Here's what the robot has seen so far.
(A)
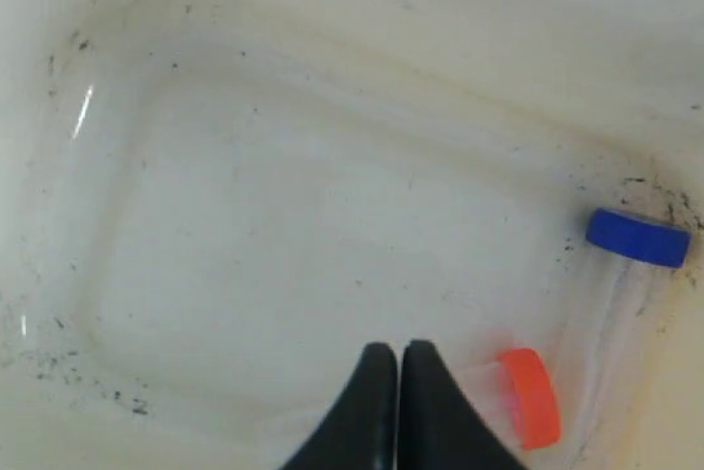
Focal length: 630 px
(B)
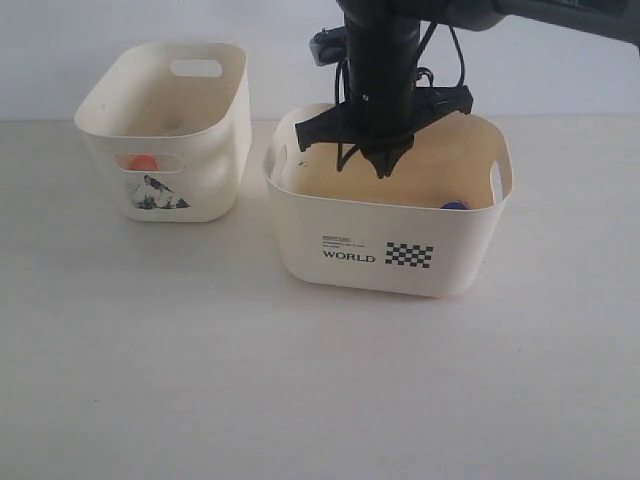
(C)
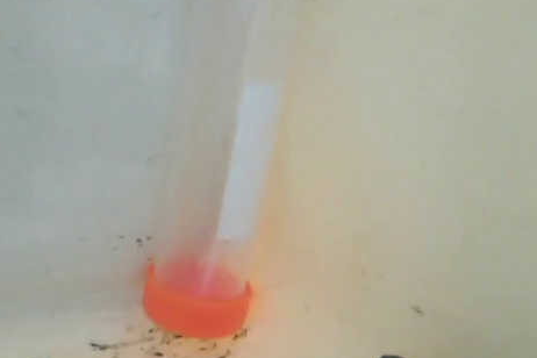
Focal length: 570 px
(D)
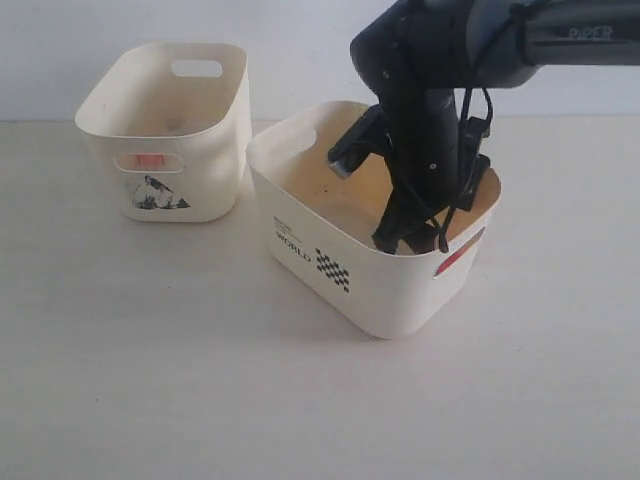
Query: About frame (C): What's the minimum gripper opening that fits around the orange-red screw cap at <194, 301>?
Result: My estimate is 1.1 inches.
